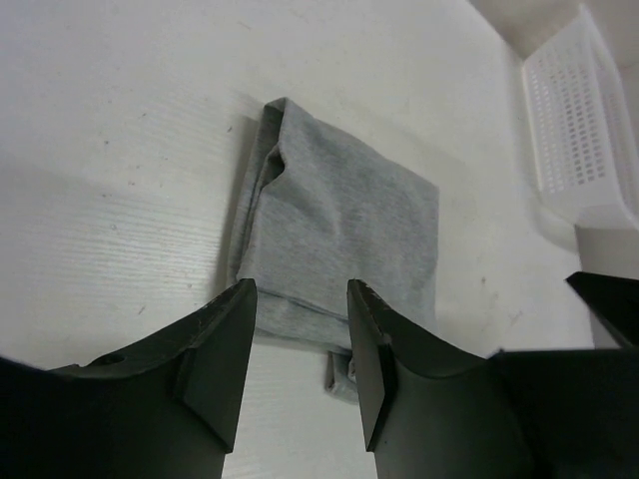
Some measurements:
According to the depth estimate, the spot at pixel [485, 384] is 4 cm from the camera.
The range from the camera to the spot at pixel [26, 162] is 18 cm.
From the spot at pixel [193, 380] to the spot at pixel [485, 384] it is 6 cm.
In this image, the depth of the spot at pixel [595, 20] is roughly 64 cm.
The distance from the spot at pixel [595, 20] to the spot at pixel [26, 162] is 83 cm.
